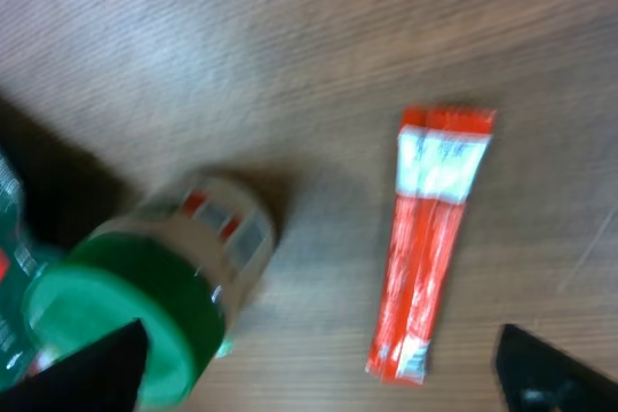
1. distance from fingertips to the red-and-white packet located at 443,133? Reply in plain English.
Around 9.1cm to the red-and-white packet located at 443,133.
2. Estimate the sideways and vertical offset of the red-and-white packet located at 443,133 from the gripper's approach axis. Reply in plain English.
Move 4.6cm right and 3.7cm up.
